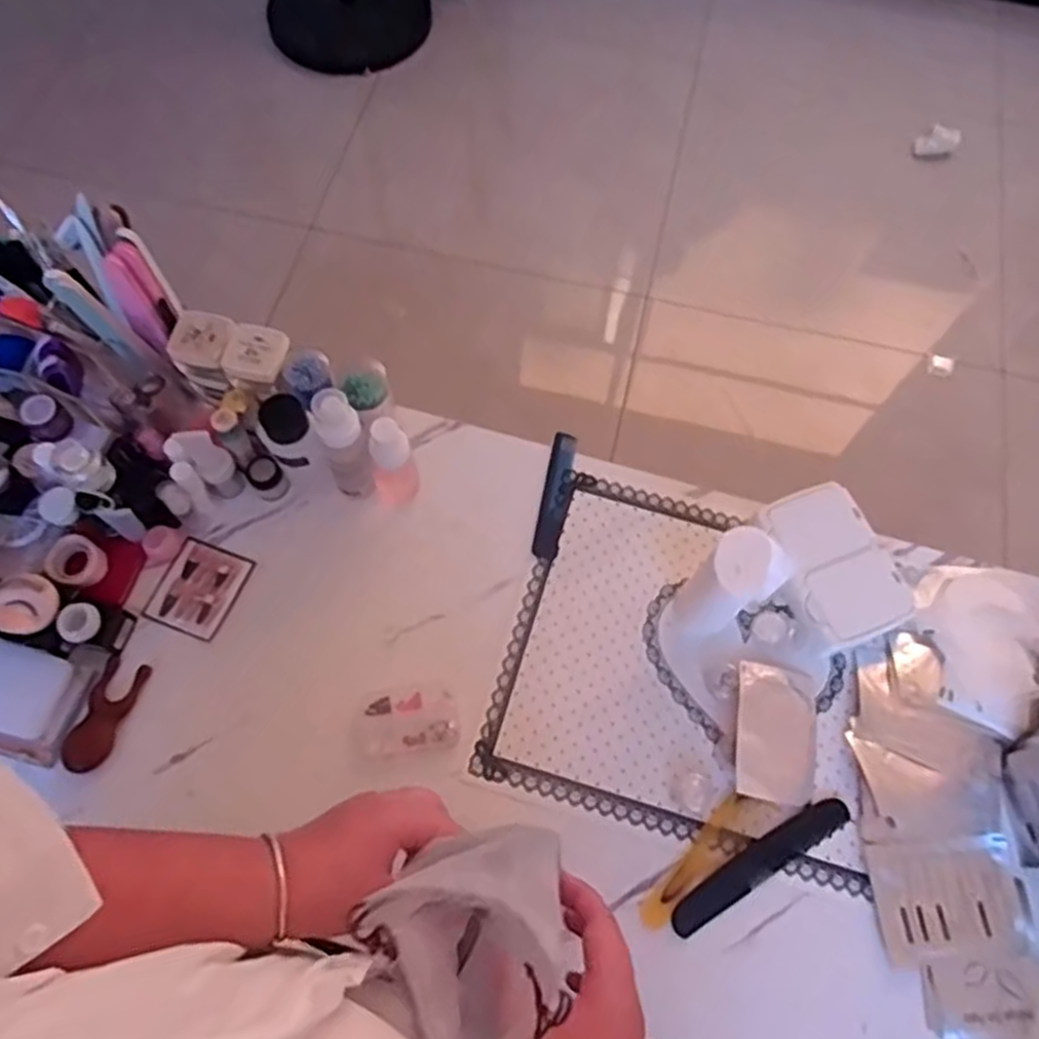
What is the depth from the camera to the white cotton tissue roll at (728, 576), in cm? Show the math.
Edge pixels: (764, 532), (682, 637)
True span parallel to the image plane ≈ 10.7 cm
Span in pixels = √((764 − 682)² + (637 − 532)²) = 133 px
Focal length ≈ 780 px
Distance from the camera = focal length × true span / span in pixels = 780 × 10.7 / 133 = 62.8 cm
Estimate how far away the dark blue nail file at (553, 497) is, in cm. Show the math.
Edge pixels: (569, 434), (543, 560)
True span parallel to the image plane ≈ 11.9 cm
Span in pixels = √((569 − 543)² + (560 − 434)²) = 129 px
Distance from the camera = focal length × true span / span in pixels = 780 × 11.9 / 129 = 72.0 cm
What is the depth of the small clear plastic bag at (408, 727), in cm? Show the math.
Edge pixels: (357, 729), (458, 713)
True span parallel to the image plane ≈ 8.3 cm
Span in pixels = √((458 − 357)² + (729 − 713)²) = 102 px
Distance from the camera = focal length × true span / span in pixels = 780 × 8.3 / 102 = 63.5 cm
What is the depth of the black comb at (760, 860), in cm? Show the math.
Edge pixels: (671, 924), (843, 802)
True span parallel to the image plane ≈ 16.4 cm
Span in pixels = √((843 − 671)² + (924 − 802)²) = 211 px
Distance from the camera = focal length × true span / span in pixels = 780 × 16.4 / 211 = 60.6 cm
